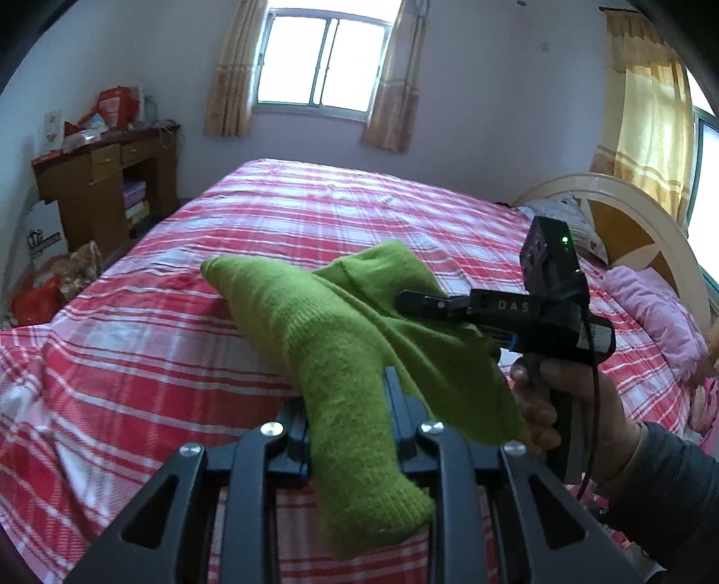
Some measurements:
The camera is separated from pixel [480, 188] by 7 feet.
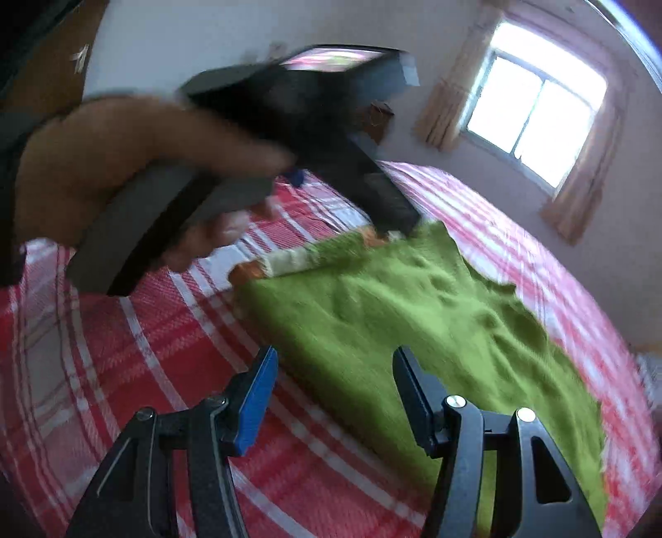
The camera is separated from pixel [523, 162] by 5 feet.
